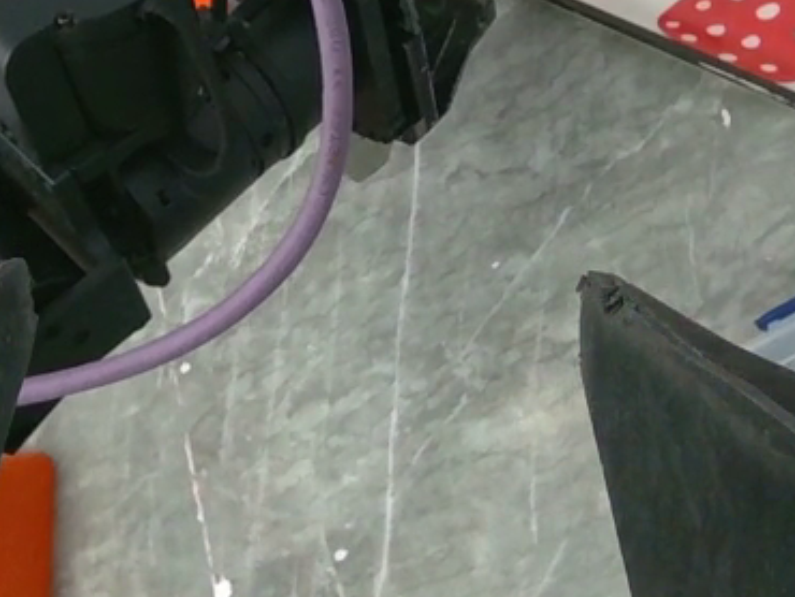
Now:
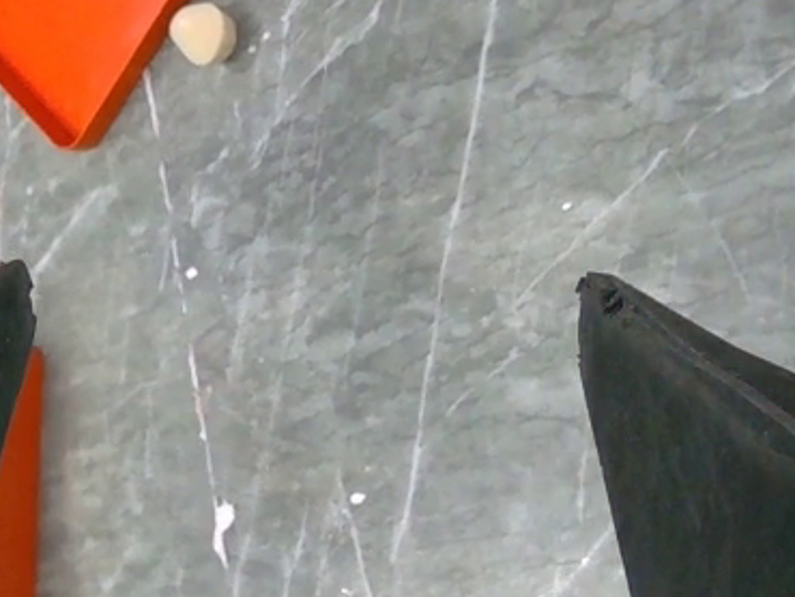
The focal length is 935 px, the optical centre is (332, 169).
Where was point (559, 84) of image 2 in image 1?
[480, 165]
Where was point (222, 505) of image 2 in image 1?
[220, 582]
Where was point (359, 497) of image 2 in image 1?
[342, 553]
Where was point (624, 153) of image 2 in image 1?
[537, 214]
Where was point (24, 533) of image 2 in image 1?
out of view
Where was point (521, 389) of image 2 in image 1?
[473, 431]
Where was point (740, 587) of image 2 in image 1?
on the gripper
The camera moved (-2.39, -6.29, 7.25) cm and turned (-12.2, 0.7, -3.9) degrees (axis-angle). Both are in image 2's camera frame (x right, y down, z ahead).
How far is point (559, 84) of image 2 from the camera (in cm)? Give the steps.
In image 1: (480, 165)
Lens distortion: small
Corrected for the turn = (480, 165) rotated by (12.2, -0.7, 3.9) degrees = (478, -27)
Disparity in y = -27 - 84 = -111 px
Pixels from centre = -27 - 169 = -196 px
Depth = (focal length · move down - pixels from centre · move ahead) / disparity = (935 · (-6.29) - (-196) · 7.25) / (-111) = (-5881.15 - (-1421)) / (-111) = -4460.15 / (-111) = 40.2 cm
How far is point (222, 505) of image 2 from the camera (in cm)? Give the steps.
In image 1: (220, 582)
Lens distortion: small
Corrected for the turn = (220, 582) rotated by (12.2, -0.7, 3.9) degrees = (197, 354)
Disparity in y = 354 - 505 = -151 px
Pixels from centre = 354 - 169 = 185 px
Depth = (focal length · move down - pixels from centre · move ahead) / disparity = (935 · (-6.29) - 185 · 7.25) / (-151) = (-5881.15 - 1341.25) / (-151) = -7222.4 / (-151) = 47.8 cm
